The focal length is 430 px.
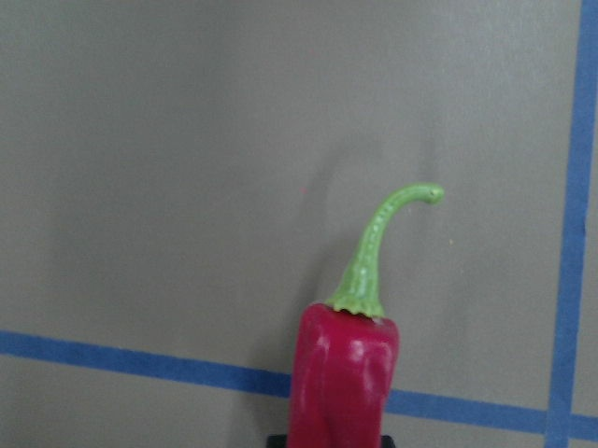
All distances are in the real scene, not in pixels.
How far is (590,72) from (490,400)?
0.488 ft

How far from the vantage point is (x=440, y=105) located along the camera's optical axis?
0.626 feet

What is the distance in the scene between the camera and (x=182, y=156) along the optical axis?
7.70 inches

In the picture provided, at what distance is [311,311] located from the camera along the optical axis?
5.66 inches

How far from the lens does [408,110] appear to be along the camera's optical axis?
0.191 metres

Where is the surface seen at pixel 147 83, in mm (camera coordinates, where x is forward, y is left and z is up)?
(197, 69, 65)

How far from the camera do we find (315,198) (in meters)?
0.192

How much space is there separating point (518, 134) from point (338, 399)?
13.7cm

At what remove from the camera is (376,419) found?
0.131 meters

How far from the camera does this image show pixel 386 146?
0.191 m

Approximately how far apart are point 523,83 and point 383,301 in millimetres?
114

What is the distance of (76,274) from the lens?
19.6 cm

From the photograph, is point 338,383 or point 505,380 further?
point 505,380

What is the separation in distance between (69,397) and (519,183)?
22.0 centimetres

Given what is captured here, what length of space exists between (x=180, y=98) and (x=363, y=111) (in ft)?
0.271

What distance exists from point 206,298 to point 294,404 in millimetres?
73

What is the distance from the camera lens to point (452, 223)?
188 mm

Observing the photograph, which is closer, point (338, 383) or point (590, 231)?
point (338, 383)

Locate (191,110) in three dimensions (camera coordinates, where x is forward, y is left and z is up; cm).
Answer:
(19.6, 4.9, 5.2)

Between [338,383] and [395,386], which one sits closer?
[338,383]

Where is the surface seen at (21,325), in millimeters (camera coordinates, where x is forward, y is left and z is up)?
(196, 125, -45)
